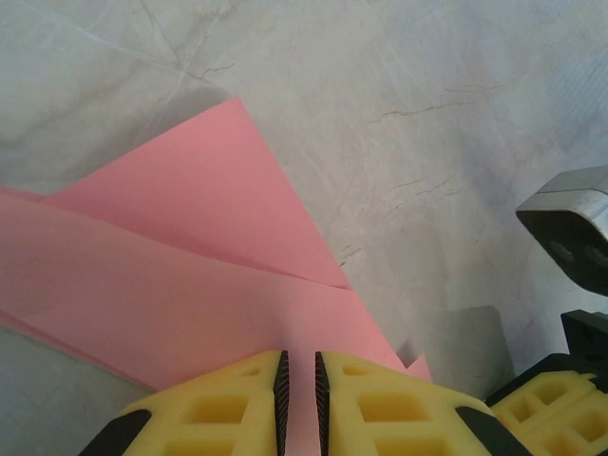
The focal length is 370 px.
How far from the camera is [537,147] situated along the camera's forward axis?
0.208 meters

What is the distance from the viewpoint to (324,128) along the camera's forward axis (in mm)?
120

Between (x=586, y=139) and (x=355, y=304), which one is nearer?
(x=355, y=304)

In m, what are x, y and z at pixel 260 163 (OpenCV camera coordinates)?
(-0.010, -0.018, 0.100)

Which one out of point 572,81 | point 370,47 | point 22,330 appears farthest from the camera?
point 572,81

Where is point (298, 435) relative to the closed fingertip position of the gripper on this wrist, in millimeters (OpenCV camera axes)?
(-1, 21, 9)

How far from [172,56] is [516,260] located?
0.567 ft

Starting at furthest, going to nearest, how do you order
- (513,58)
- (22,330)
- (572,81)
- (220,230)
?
(572,81)
(513,58)
(220,230)
(22,330)

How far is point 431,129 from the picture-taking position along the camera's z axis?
0.153 meters

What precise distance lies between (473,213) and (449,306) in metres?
0.045

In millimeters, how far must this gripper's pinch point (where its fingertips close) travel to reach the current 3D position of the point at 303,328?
13

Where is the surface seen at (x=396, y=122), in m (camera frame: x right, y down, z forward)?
(0.037, -0.041, 0.141)

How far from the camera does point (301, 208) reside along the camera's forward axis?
10.9 cm

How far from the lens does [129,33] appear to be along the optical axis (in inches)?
3.51

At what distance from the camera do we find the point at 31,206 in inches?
2.88

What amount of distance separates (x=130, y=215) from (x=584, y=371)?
15.9cm

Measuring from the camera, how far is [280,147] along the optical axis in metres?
0.110

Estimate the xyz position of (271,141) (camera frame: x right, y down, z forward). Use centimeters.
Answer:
(-0.8, -2.6, 10.8)

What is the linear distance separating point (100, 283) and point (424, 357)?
110mm

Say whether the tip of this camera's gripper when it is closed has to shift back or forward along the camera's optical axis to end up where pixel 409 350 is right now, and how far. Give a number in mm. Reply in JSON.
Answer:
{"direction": "forward", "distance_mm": 38}

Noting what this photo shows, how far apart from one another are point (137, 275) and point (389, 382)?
5.6 cm

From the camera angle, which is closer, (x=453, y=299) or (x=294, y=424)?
(x=294, y=424)

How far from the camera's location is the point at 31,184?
0.074m

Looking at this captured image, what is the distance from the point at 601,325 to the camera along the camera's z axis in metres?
0.147

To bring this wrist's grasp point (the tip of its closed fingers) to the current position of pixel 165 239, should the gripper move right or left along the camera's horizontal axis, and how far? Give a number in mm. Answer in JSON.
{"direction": "left", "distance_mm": 31}

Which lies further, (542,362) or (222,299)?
(542,362)

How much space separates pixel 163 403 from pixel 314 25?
0.388 ft
